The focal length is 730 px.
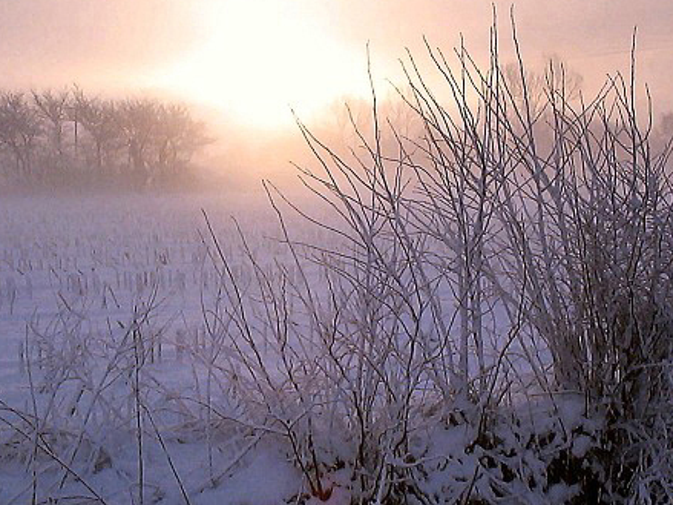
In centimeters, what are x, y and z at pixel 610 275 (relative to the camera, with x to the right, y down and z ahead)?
(173, 15, 480)

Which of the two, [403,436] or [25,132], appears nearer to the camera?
[403,436]

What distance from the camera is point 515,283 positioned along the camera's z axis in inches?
196

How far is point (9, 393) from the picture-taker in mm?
5812

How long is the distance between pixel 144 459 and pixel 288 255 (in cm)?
1103

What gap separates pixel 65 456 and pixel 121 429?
0.42m

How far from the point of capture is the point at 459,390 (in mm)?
4576

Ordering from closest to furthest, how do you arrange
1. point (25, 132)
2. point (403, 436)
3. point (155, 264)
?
1. point (403, 436)
2. point (155, 264)
3. point (25, 132)

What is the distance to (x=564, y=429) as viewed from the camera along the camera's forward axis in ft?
15.1

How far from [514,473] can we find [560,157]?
6.61ft

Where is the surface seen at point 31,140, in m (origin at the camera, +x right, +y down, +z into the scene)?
(-19.70, -7.21, 45.90)

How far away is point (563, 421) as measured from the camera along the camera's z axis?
4647mm

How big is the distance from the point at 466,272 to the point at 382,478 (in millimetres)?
1362

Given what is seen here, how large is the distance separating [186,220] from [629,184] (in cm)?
2100

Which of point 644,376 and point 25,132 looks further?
point 25,132

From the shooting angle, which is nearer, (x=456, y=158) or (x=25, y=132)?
(x=456, y=158)

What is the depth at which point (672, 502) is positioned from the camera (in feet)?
14.1

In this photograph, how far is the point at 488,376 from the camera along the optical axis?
458 centimetres

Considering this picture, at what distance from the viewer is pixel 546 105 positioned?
4.76 metres

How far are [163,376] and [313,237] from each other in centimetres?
1325

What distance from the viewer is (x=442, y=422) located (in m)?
4.61

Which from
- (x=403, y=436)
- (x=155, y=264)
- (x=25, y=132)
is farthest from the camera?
(x=25, y=132)

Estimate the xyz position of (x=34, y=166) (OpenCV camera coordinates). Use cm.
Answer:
(-1924, -546, 4529)
